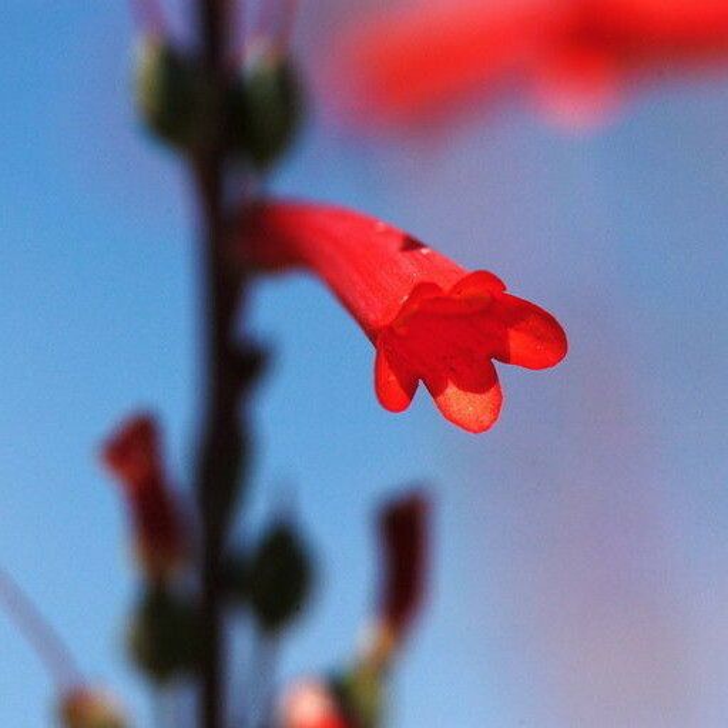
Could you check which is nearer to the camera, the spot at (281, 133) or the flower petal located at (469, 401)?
Closer: the flower petal located at (469, 401)
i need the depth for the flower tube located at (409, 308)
It's about 5.7 inches away.
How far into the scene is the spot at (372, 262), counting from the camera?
6.0 inches from the camera.
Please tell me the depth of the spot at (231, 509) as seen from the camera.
It's about 6.9 inches away.
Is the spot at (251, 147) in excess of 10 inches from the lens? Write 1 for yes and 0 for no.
0
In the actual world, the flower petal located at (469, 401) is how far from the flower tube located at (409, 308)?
That's roughly 0.3 inches.
